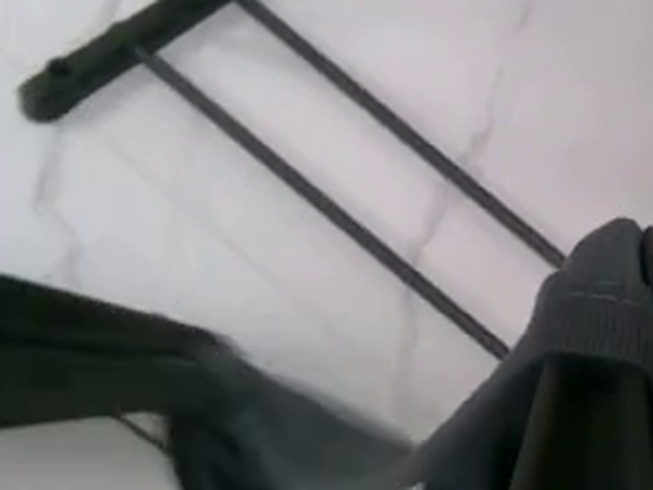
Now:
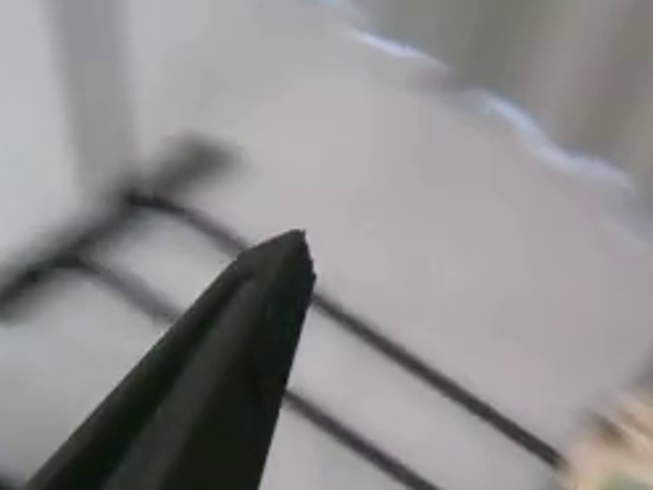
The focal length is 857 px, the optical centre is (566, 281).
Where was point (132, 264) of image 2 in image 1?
[198, 63]
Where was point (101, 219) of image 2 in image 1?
[169, 14]
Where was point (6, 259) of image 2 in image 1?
[58, 47]
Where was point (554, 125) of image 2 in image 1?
out of view
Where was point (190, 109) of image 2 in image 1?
out of view
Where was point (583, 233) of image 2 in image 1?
out of view
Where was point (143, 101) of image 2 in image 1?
out of view
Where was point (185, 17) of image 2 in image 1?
out of view
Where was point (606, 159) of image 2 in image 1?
out of view
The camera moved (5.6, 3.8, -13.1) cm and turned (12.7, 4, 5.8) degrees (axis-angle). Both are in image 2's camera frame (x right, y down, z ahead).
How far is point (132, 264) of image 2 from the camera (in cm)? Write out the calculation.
Match in image 1: (198, 63)
Lens distortion: small
Corrected for the turn = (198, 63) rotated by (-12.7, -4, -5.8) degrees = (125, 294)
Parallax in y = 294 - 264 = 30 px
Pixels from centre = 294 - 281 = 13 px
Depth = (focal length * move down - pixels from centre * move ahead) / parallax = (857 * 3.8 - 13 * (-13.1)) / 30 = (3256.6 - (-170.3)) / 30 = 3426.9 / 30 = 114.2 cm
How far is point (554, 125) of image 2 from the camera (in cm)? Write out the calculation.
Match in image 1: out of view, so can't triangulate
Depth by eye ≈ 151.6 cm
